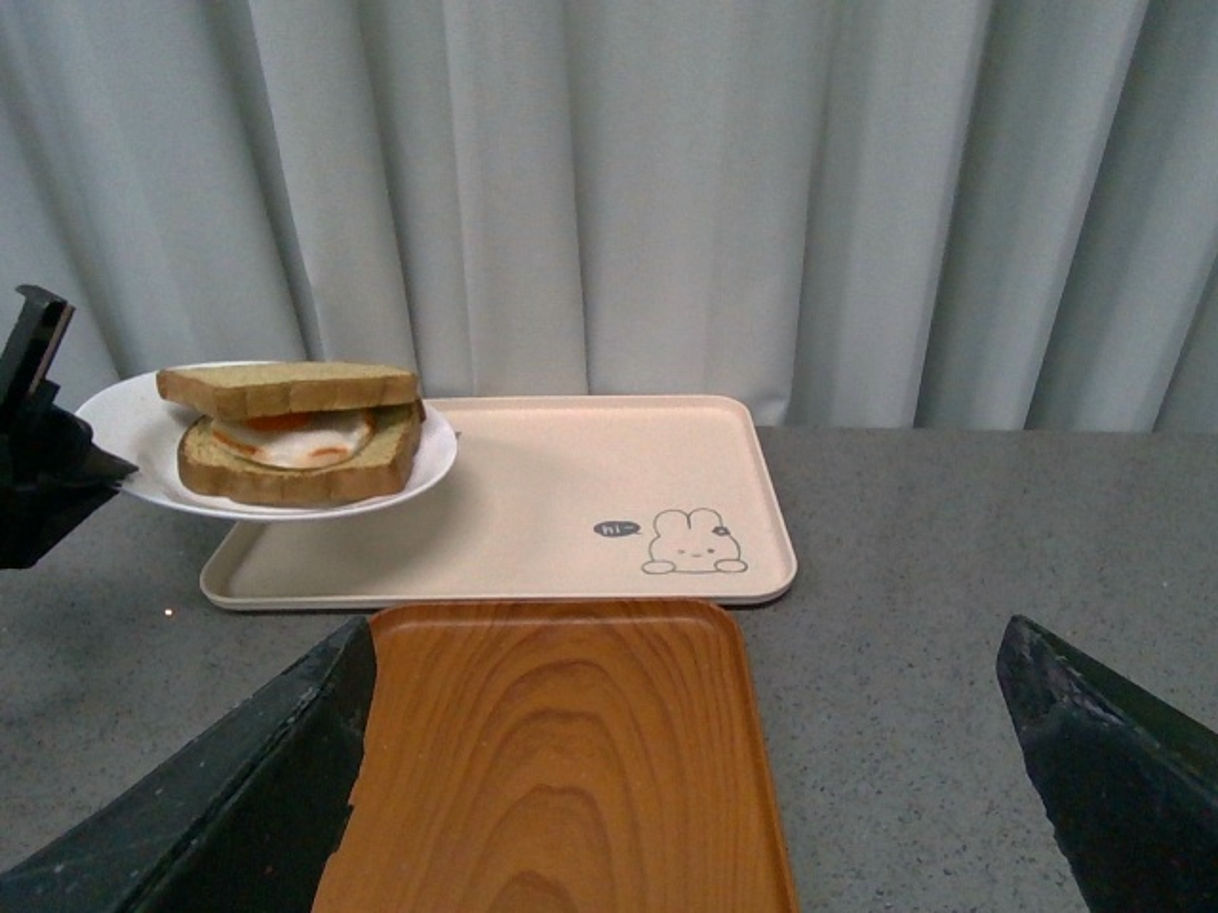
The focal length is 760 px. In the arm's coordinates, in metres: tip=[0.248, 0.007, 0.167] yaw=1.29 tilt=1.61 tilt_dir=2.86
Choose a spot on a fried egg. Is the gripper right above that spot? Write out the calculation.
Fried egg: at (301, 438)
Spot straight below the gripper: below the picture
Gap right in the picture ~ -0.192 m
Gap up in the picture ~ 0.319 m
Picture right, in the arm's axes = (cos(yaw), sin(yaw)) = (cos(1.29), sin(1.29)) = (0.277, 0.961)
Picture up, in the arm's axes = (-sin(yaw), cos(yaw)) = (-0.961, 0.277)
Move = gap right * picture right + gap up * picture up = -0.192 * (0.277, 0.961) + 0.319 * (-0.961, 0.277) = (-0.360, -0.096) m
New position = tip + move = (0.248, 0.007) + (-0.360, -0.096) = (-0.112, -0.089) m
Distance to move = sqrt((-0.360)**2 + (-0.096)**2) = 0.373 m
Lined up (within 0.02 m)? 0.373 >= 0.02, so no
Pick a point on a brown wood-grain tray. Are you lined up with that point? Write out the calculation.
Brown wood-grain tray: at (564, 752)
Spot straight below the gripper: below the picture
Gap right in the picture ~ -0.038 m
Gap up in the picture ~ 0.182 m
Picture right, in the arm's axes = (cos(yaw), sin(yaw)) = (cos(1.29), sin(1.29)) = (0.277, 0.961)
Picture up, in the arm's axes = (-sin(yaw), cos(yaw)) = (-0.961, 0.277)
Move = gap right * picture right + gap up * picture up = -0.038 * (0.277, 0.961) + 0.182 * (-0.961, 0.277) = (-0.185, 0.014) m
New position = tip + move = (0.248, 0.007) + (-0.185, 0.014) = (0.063, 0.021) m
Distance to move = sqrt((-0.185)**2 + 0.014**2) = 0.186 m
Lined up (within 0.02 m)? 0.186 >= 0.02, so no
